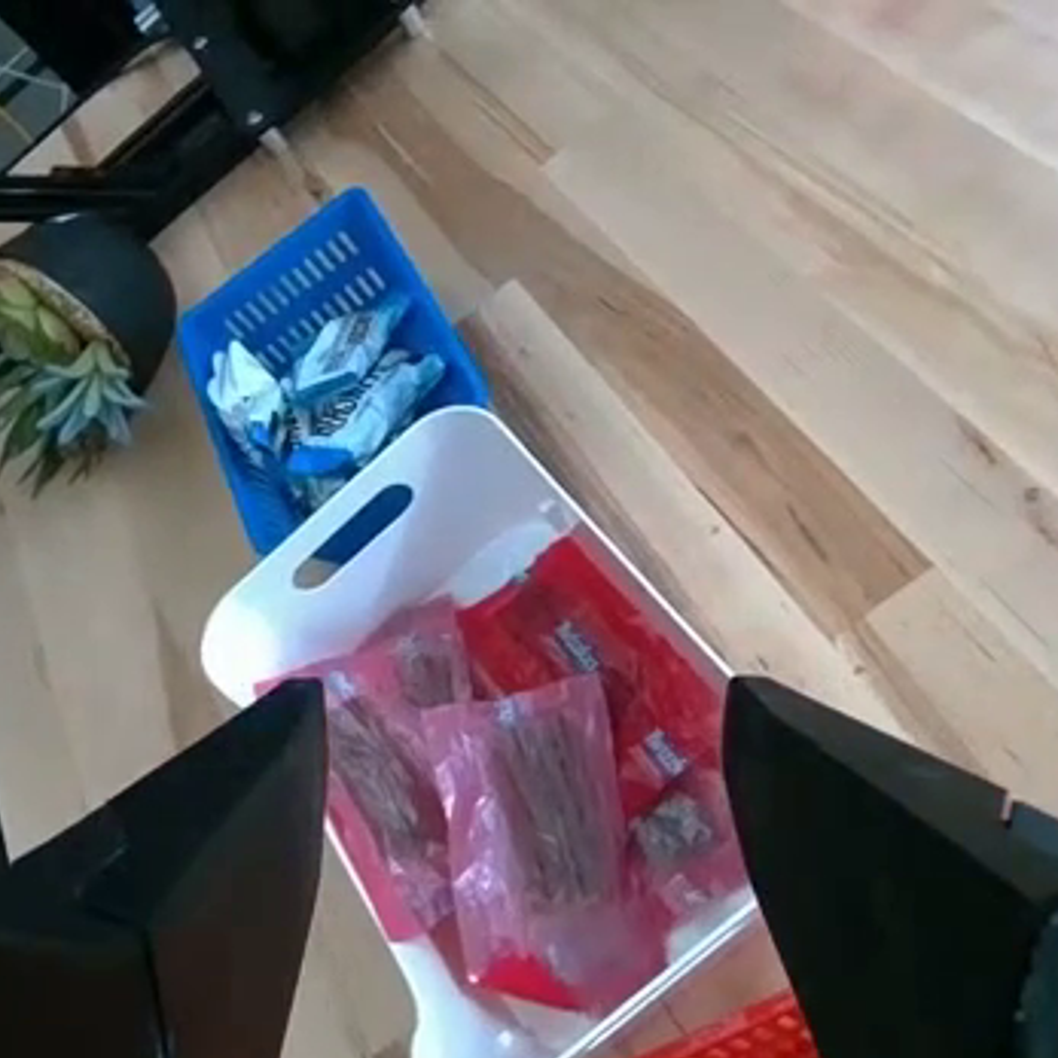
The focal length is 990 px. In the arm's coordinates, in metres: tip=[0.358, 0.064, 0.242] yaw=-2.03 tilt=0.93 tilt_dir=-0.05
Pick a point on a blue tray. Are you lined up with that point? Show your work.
Blue tray: pixel (336, 263)
Where the gripper would land if it went straight down: (862, 930)
Offset right in the image ≈ -0.179 m
Offset up in the image ≈ 0.308 m
Image right, in the arm's axes = (cos(yaw), sin(yaw)) = (cos(-2.03), sin(-2.03)) = (-0.443, -0.896)
Image up, in the arm's axes = (-sin(yaw), cos(yaw)) = (0.896, -0.443)
Move = offset right * image right + offset up * image up = -0.179 * (-0.443, -0.896) + 0.308 * (0.896, -0.443) = (0.355, 0.024) m
Goal = tip + move = (0.358, 0.064) + (0.355, 0.024) = (0.713, 0.088) m
Length of the move = sqrt(0.355^2 + 0.024^2) = 0.356 m
Lined up (within 0.02 m)? 0.356 >= 0.02, so no
